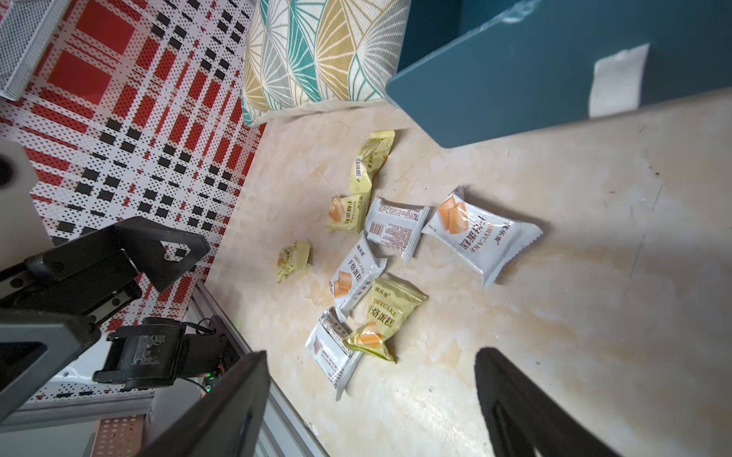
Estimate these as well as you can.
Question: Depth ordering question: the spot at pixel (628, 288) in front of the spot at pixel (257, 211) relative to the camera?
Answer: Yes

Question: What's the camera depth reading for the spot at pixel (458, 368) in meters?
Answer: ~0.202 m

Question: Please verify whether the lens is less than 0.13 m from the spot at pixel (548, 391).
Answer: No

